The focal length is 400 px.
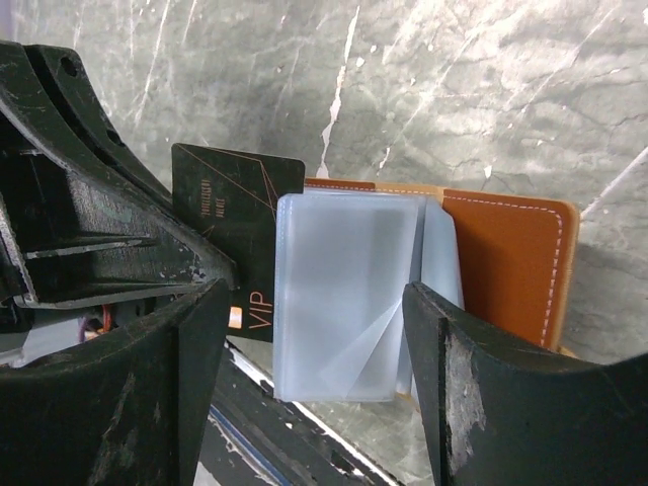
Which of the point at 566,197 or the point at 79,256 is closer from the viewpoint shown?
the point at 566,197

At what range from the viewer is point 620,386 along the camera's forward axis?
37mm

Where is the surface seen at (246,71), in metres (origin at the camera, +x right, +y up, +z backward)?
(-0.051, 0.101, -0.237)

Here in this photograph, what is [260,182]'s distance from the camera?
0.15 metres

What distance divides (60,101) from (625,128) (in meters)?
0.21

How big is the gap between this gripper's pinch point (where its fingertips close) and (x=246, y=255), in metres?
0.04

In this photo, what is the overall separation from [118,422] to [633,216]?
158mm

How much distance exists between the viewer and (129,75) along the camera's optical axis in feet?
1.05

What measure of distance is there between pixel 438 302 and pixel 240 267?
88 millimetres

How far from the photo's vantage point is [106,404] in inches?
2.47

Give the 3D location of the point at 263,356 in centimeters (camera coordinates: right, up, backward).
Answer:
(-4.5, -7.7, -26.1)

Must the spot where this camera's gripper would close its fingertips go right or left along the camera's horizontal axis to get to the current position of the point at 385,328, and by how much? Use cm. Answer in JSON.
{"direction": "right", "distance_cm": 2.3}

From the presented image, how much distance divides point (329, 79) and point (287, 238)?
101 millimetres

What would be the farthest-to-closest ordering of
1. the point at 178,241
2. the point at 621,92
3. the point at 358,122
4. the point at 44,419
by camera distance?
the point at 358,122 > the point at 178,241 > the point at 621,92 > the point at 44,419

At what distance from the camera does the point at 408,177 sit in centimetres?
18.2

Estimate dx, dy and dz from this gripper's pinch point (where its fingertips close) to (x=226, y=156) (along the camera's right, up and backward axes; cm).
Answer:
(-3.7, 4.9, -0.2)

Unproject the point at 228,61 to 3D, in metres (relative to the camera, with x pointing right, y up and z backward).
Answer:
(-0.064, 0.111, -0.246)

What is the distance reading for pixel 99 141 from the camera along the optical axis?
0.530 ft

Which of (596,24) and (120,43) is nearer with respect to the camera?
(596,24)

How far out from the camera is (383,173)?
189 mm

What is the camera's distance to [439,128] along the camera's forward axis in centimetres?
17.0

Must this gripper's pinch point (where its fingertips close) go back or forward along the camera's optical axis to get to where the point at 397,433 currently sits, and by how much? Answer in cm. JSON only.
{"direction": "forward", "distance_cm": 5.4}

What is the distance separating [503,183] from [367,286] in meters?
0.07

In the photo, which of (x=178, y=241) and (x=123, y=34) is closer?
(x=178, y=241)

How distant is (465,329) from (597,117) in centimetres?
9.8

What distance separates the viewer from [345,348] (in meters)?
0.15

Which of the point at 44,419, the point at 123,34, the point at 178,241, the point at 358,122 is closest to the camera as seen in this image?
the point at 44,419
